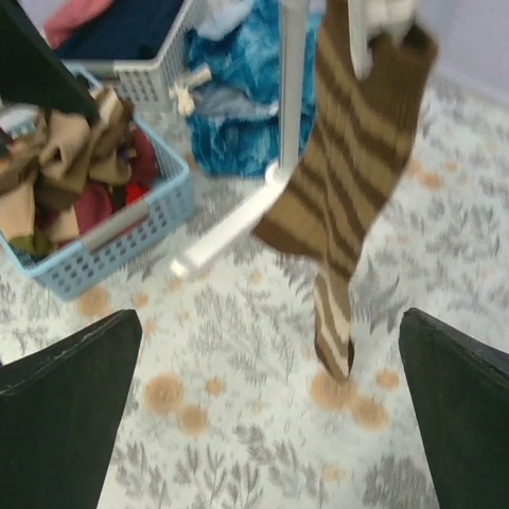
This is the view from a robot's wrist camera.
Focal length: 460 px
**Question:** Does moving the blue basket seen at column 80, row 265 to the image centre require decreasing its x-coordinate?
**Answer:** no

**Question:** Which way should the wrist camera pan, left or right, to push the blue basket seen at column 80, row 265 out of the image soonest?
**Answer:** right

